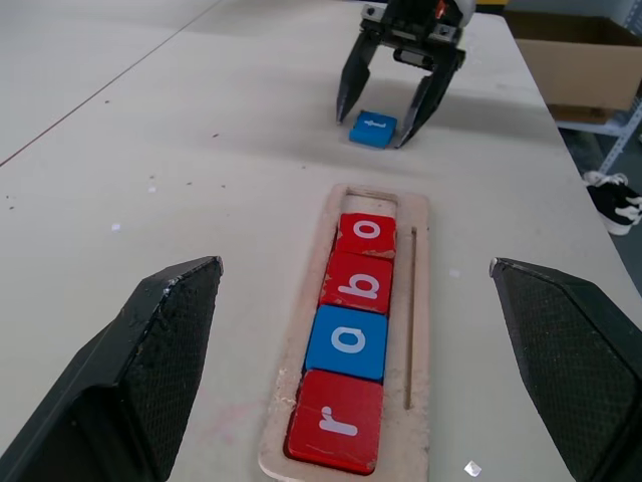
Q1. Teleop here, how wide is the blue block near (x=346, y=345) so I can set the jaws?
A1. 3.1 centimeters

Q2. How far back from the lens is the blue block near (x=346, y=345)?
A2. 16.4 centimeters

